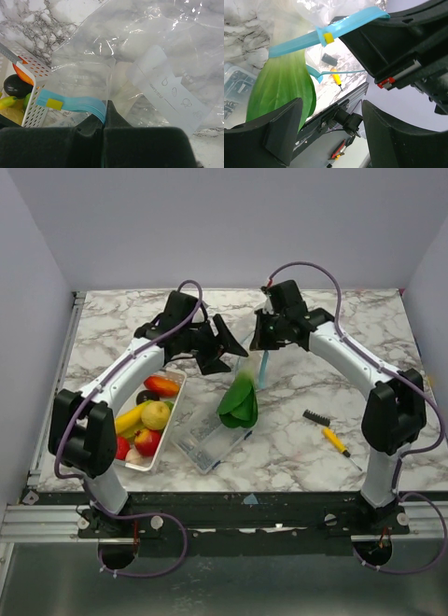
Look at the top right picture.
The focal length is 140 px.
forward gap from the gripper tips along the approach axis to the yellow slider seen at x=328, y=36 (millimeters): 13
